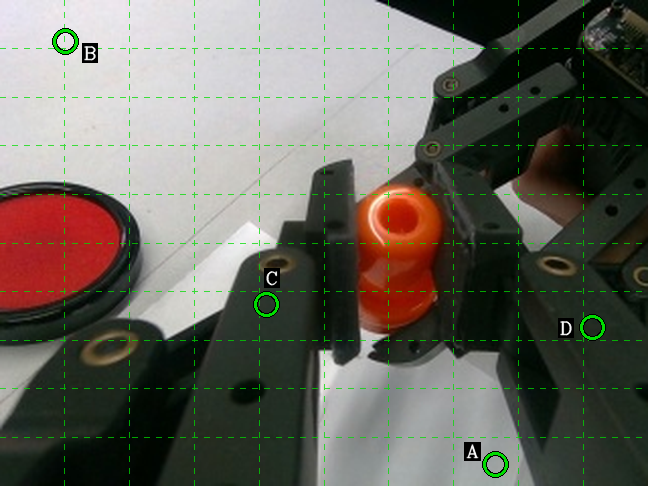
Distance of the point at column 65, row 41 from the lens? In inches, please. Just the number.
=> 11.2
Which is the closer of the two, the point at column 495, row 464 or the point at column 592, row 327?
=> point at column 592, row 327
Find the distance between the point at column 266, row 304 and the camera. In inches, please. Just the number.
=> 2.5
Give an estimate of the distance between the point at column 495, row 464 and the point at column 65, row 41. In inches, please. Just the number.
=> 12.9
